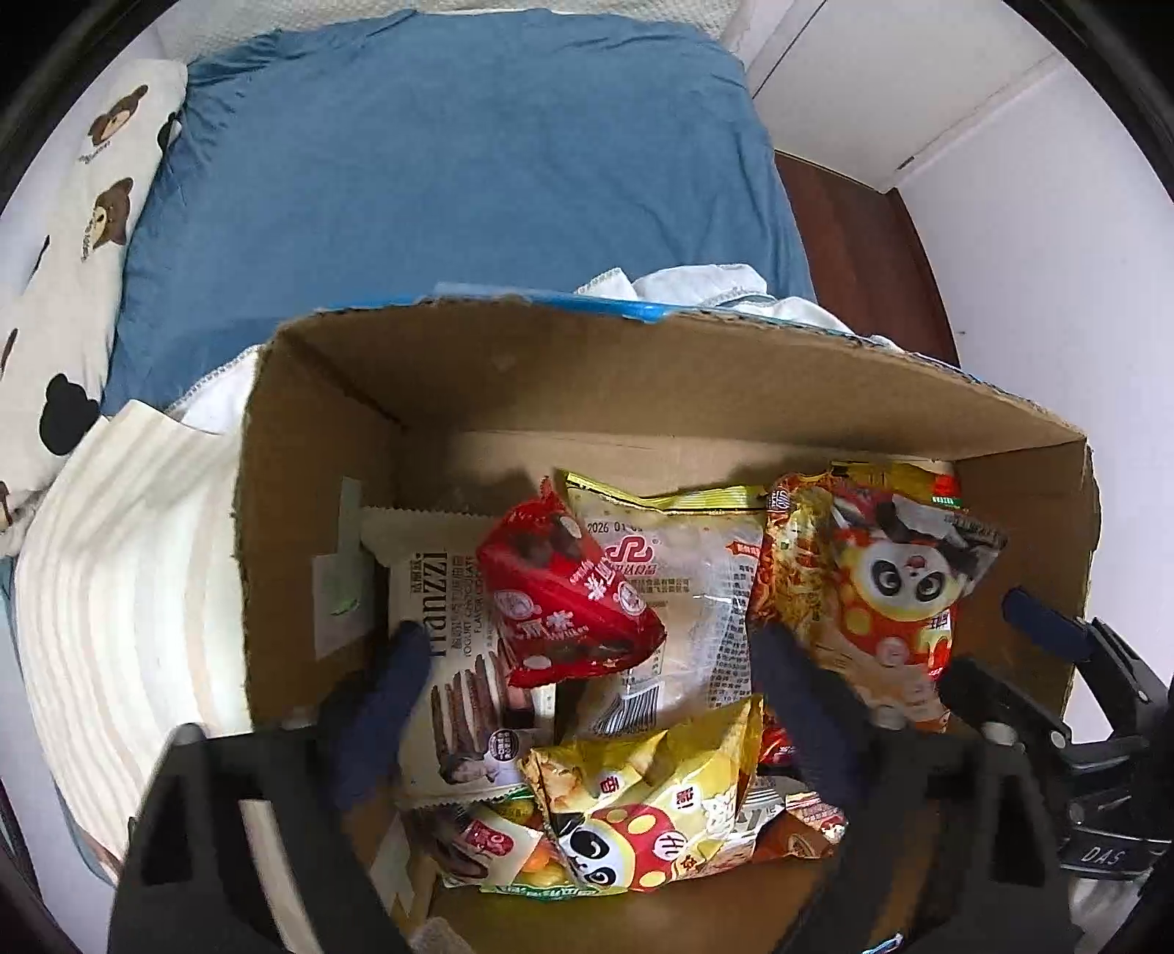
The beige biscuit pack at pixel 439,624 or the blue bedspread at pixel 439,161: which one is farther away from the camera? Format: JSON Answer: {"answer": "blue bedspread"}
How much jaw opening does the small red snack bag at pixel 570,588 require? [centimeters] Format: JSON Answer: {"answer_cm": 3.7}
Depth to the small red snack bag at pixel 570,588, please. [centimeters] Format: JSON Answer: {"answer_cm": 11.3}
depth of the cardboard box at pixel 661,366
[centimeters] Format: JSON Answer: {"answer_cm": 10.4}
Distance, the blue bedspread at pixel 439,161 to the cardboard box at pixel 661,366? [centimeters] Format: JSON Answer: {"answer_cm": 64.0}
